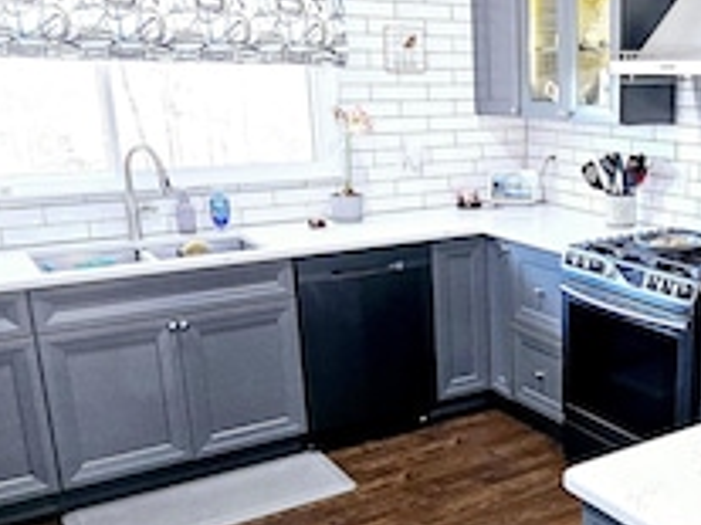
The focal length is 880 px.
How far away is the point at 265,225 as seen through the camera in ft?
13.4

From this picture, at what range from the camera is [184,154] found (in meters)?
4.01

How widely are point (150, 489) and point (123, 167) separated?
126cm

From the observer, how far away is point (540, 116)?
12.7ft

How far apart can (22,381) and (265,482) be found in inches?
35.0

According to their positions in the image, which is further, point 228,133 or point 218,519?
point 228,133

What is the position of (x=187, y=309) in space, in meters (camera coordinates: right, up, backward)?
(-0.53, -0.18, -3.48)

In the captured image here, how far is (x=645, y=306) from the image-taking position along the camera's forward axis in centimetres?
285

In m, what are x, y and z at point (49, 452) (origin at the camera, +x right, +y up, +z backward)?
(-0.97, -0.66, -3.42)

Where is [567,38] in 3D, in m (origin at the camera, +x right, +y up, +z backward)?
(0.91, 0.93, -3.62)

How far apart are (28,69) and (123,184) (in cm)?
51

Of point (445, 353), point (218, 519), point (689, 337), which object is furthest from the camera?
point (445, 353)

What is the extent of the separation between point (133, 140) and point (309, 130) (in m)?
0.72

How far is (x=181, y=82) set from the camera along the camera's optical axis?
13.0 feet

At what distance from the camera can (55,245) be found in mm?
3829

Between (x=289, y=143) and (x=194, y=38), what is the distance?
596 mm

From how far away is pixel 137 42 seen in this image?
147 inches

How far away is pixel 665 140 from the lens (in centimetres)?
358

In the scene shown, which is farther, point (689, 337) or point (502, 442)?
point (502, 442)

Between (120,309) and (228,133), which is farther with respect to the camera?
(228,133)

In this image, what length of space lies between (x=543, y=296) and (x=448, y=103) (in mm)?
1213

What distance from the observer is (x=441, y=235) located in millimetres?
3779

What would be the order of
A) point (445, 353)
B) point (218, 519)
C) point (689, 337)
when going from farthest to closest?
1. point (445, 353)
2. point (218, 519)
3. point (689, 337)
